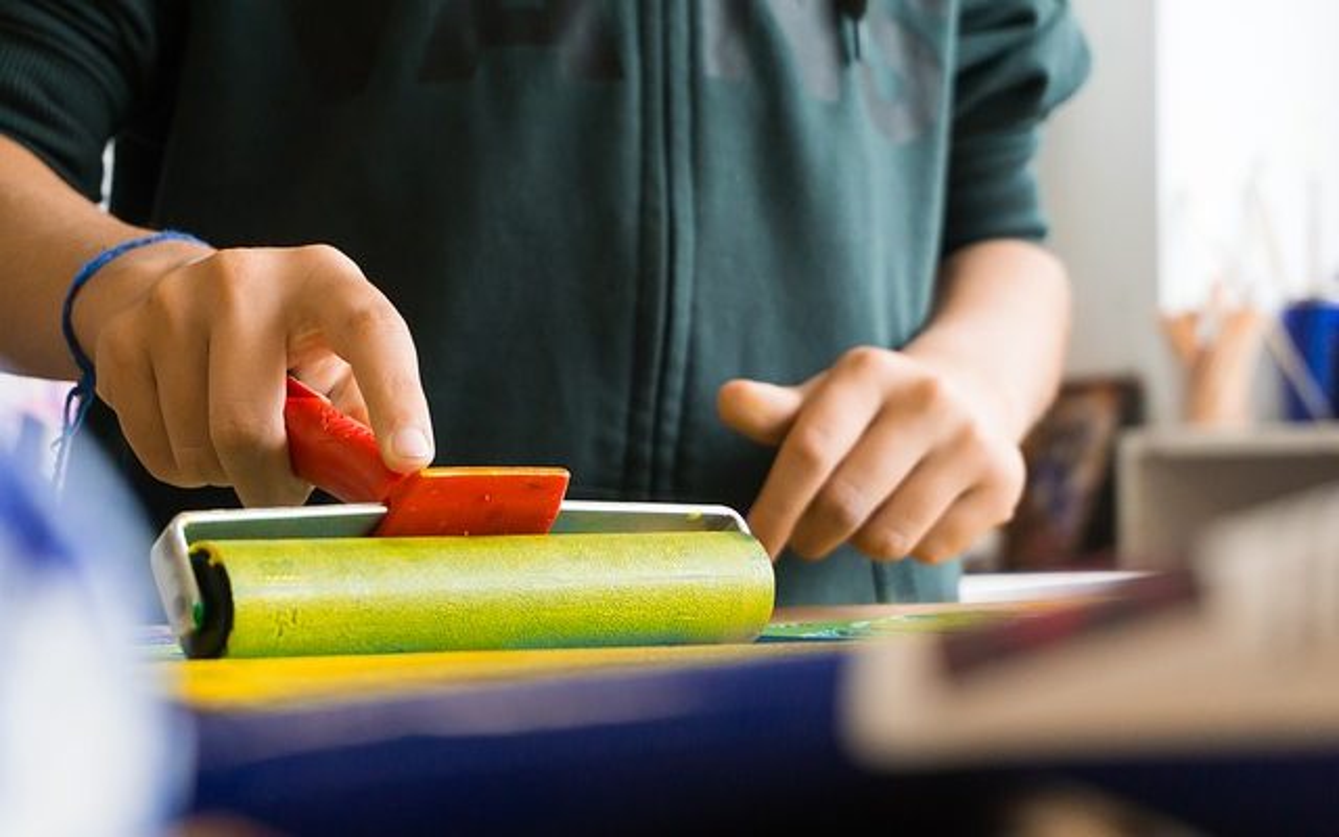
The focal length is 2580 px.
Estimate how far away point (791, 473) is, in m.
0.88
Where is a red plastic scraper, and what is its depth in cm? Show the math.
Location: (421, 490)
Edge pixels: (289, 438), (551, 524)
Size in pixels = √((551 − 289)² + (524 − 438)²) = 276 px
True size ≈ 7.5 cm
Distance = focal length × true size / size in pixels = 2580 × 7.5 / 276 = 70.1 cm
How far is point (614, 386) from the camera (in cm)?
97.4
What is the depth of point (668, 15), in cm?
98.2
